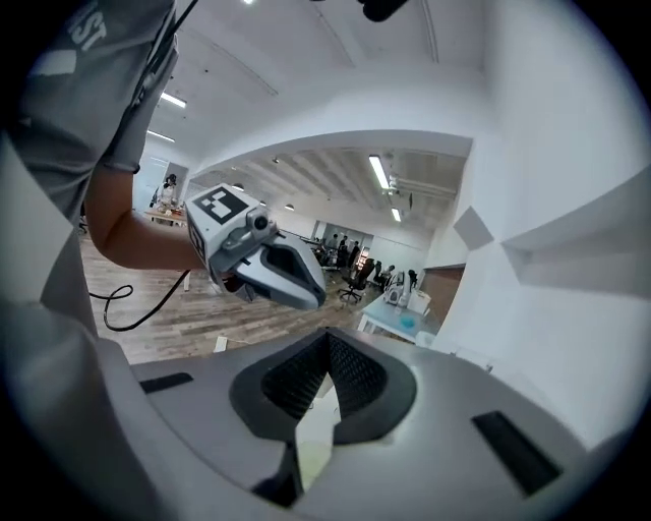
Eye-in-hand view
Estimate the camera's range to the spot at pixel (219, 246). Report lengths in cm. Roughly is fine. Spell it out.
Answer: Fifteen centimetres
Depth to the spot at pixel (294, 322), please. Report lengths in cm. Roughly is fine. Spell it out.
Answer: Two hundred five centimetres
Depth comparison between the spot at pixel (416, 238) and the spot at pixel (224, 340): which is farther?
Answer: The spot at pixel (416, 238)
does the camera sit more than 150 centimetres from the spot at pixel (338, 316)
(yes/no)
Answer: Yes
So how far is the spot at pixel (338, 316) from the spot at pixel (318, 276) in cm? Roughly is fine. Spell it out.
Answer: Two hundred seventy-one centimetres
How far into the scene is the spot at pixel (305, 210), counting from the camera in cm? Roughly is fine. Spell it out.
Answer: Five hundred ninety-four centimetres
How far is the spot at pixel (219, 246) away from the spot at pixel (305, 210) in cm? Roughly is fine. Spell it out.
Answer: Six hundred eleven centimetres
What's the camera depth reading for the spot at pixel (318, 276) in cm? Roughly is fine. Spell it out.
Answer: Eighteen centimetres
